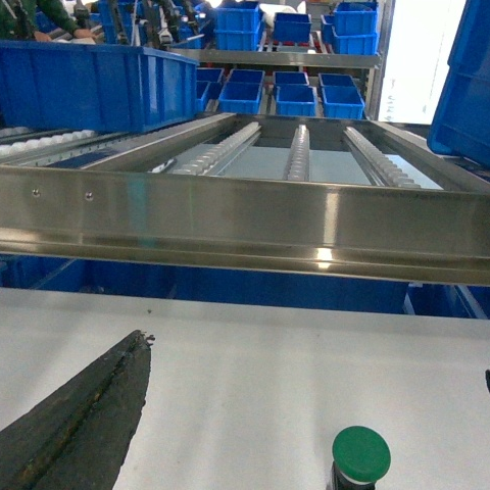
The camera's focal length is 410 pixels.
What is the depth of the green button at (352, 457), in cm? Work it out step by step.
Actual size ≈ 3.8 cm
Edge pixels: (332, 457), (390, 457)
Size in the image = 390 - 332 = 58 px
Distance = focal length * actual size / size in the image = 410 * 3.8 / 58 = 26.9 cm
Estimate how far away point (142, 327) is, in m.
0.471
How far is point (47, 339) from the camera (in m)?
0.453
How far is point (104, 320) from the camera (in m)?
0.482
